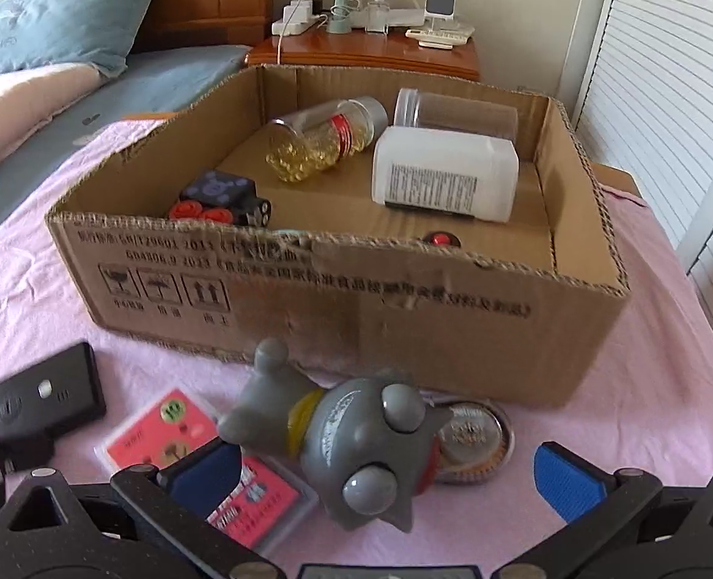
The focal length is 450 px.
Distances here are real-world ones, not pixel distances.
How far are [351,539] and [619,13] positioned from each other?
120.2 cm

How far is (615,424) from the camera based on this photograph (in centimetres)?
18.8

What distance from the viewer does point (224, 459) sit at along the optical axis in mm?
115

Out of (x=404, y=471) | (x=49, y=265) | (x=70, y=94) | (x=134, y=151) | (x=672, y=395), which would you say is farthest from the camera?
(x=70, y=94)

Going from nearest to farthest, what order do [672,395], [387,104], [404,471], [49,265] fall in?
[404,471]
[672,395]
[49,265]
[387,104]

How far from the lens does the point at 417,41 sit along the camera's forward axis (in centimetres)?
92.9

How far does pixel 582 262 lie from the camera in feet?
0.637

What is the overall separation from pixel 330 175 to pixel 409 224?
0.078 meters

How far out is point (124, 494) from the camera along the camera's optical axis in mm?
74

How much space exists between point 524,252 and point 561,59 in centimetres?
113.9

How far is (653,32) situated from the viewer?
2.161 ft

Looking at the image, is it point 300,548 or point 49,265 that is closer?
point 300,548

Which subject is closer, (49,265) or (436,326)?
(436,326)

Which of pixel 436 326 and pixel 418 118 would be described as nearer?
pixel 436 326

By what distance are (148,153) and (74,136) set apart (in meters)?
0.553

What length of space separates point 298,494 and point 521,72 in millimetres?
1286

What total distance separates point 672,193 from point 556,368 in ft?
2.176

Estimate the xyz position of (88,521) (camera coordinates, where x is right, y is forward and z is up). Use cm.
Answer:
(-4.8, 6.2, -3.8)

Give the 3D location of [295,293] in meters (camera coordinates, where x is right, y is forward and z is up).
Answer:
(-0.023, 0.172, -0.001)

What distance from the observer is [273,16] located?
1.047 metres

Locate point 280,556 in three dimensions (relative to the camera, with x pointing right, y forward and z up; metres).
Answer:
(-0.030, 0.147, -0.098)

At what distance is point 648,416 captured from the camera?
0.189m

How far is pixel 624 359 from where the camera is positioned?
0.712 ft
